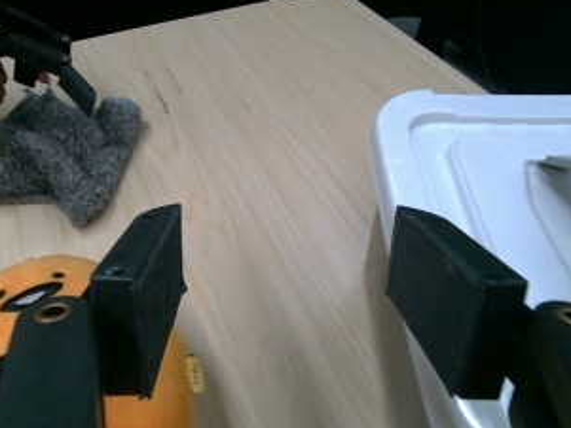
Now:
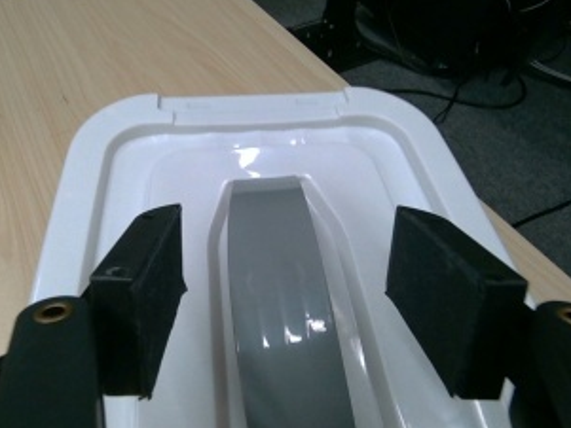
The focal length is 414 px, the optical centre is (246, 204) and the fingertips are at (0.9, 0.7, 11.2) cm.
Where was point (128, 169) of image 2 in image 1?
[424, 148]
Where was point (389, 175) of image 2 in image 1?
out of view
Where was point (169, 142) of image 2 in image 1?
[452, 129]
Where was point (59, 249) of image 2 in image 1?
[407, 199]
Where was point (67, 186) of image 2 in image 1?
[391, 154]
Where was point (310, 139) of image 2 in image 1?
out of view
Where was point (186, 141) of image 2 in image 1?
[467, 128]
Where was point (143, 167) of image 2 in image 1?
[437, 148]
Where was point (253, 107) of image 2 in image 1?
[516, 103]
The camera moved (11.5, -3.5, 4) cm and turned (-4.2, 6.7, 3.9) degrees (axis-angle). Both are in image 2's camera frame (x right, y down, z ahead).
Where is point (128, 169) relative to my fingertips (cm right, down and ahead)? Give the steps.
Same point in image 1: (424, 148)
Lens distortion: small
With the camera's turn undone = (424, 148) rotated by (4.2, -6.7, -3.9) degrees = (366, 110)
Disparity in x = 366 - 128 = 238 px
Pixels from centre = 366 - 246 = 120 px
Depth = (focal length × move right - pixels from centre × move ahead) / disparity = (414 × 11.5 - 120 × 4) / 238 = (4761 - 480) / 238 = 4281 / 238 = 18.0 cm
Right of the camera = (x - centre x) × depth / focal length = (128 - 246) × 18.0 / 414 = -5.1 cm
Down from the camera = (y - centre y) × depth / focal length = (169 - 204) × 18.0 / 414 = -1.5 cm
From the fingertips = (right, down, depth) - fingertips = (-5.1, -1.5, 18.0) - (0.9, 0.7, 11.2) = (-6.0, -2.2, 6.8) cm
Between the fingers? no
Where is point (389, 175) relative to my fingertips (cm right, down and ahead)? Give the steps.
Same point in image 1: out of view, so can't triangulate
Depth ≈ 19.2 cm
Right of the camera = (x - centre x) × depth / focal length = (389 - 246) × 19.2 / 414 = 6.6 cm
Down from the camera = (y - centre y) × depth / focal length = (175 - 204) × 19.2 / 414 = -1.3 cm
From the fingertips = (right, down, depth) - fingertips = (6.6, -1.3, 19.2) - (0.9, 0.7, 11.2) = (5.7, -2.0, 8.0) cm
Between the fingers? no
